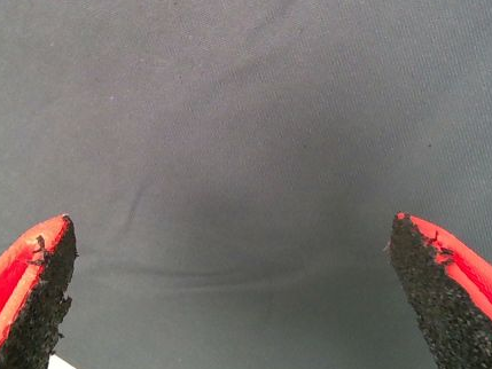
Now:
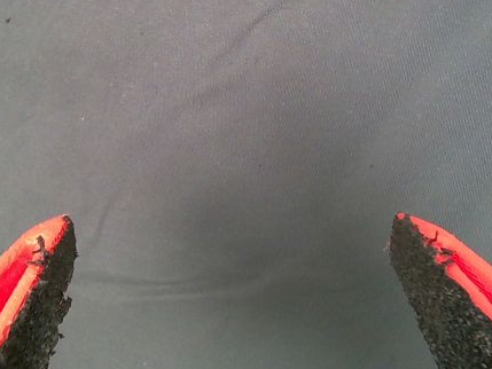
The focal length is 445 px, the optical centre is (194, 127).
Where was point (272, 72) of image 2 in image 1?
[319, 43]
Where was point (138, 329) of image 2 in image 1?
[172, 323]
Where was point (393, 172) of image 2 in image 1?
[454, 152]
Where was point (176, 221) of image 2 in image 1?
[213, 208]
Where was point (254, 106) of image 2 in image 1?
[298, 80]
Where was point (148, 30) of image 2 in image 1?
out of view
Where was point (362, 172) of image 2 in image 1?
[419, 152]
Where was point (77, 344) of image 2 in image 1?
[107, 339]
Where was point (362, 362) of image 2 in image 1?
[417, 361]
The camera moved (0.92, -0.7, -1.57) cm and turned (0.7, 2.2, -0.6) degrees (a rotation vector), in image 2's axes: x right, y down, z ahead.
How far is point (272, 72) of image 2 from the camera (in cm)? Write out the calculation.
Match in image 1: (319, 43)
Lens distortion: small
Corrected for the turn = (319, 43) rotated by (-0.7, -2.2, 0.6) degrees = (301, 51)
Disparity in x = 301 − 272 = 29 px
Pixels from centre = 301 − 194 = 107 px
Depth = (focal length × move right − pixels from centre × move ahead) / disparity = (445 × 0.92 − 107 × (-1.57)) / 29 = (409.4 − (-167.99)) / 29 = 577.39 / 29 = 19.9 cm
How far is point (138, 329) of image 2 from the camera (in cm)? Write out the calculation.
Match in image 1: (172, 323)
Lens distortion: small
Corrected for the turn = (172, 323) rotated by (-0.7, -2.2, 0.6) degrees = (153, 330)
Disparity in x = 153 − 138 = 15 px
Pixels from centre = 153 − 194 = -41 px
Depth = (focal length × move right − pixels from centre × move ahead) / disparity = (445 × 0.92 − (-41) × (-1.57)) / 15 = (409.4 − 64.37) / 15 = 345.03 / 15 = 23.0 cm
